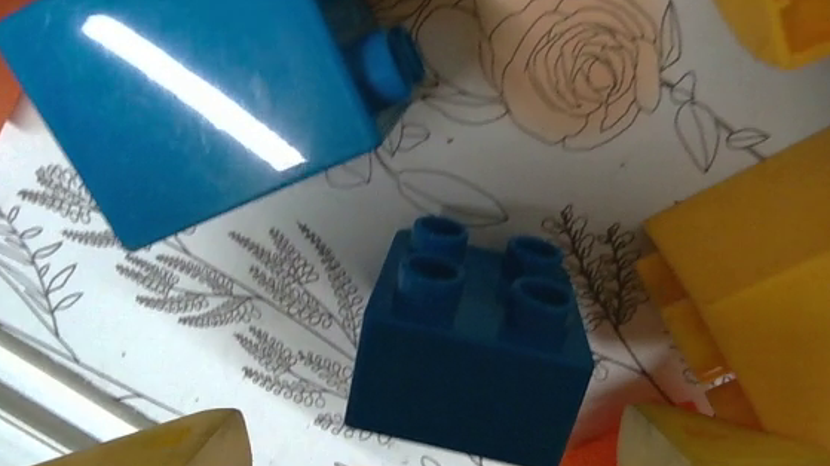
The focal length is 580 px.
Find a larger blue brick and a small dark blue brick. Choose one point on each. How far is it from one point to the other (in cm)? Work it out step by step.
Larger blue brick: pixel (193, 71), depth ≈ 6.6 cm
Small dark blue brick: pixel (468, 353), depth ≈ 7.7 cm
Offset in the image plane ≈ 4.8 cm
Depth offset = 7.7 - 6.6 = 1.1 cm
Total distance = √(offset in the image plane² + depth offset²) = √(4.8² + 1.1²) = 4.9 cm
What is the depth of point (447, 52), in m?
0.09
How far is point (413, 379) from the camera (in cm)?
8.0
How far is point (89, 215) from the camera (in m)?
0.11
